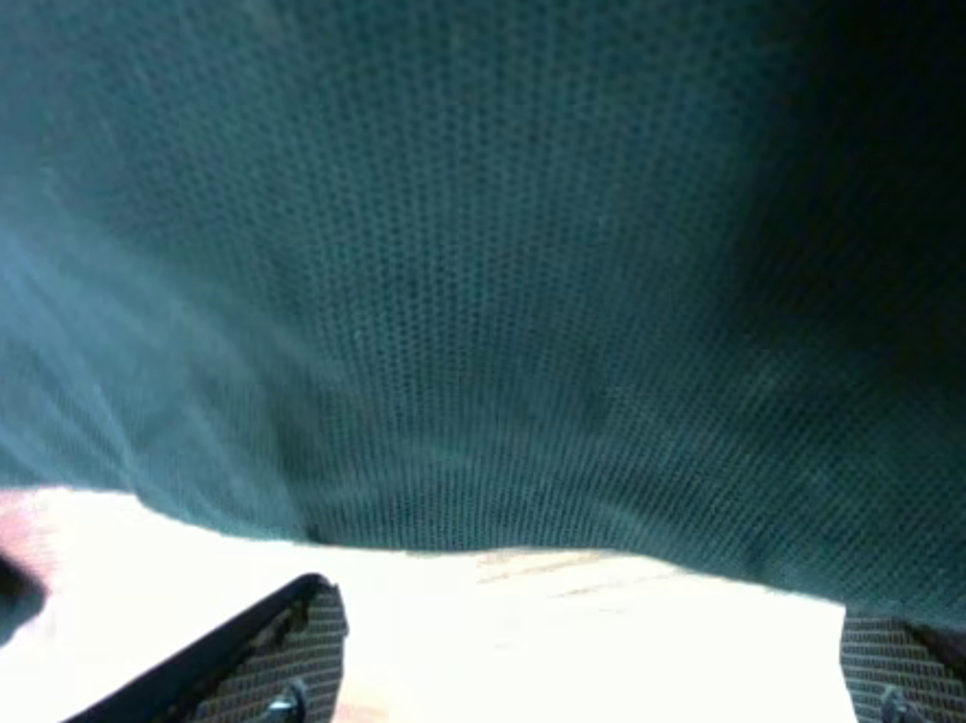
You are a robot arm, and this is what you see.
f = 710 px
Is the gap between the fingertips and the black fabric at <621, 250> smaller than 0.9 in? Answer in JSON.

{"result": false}

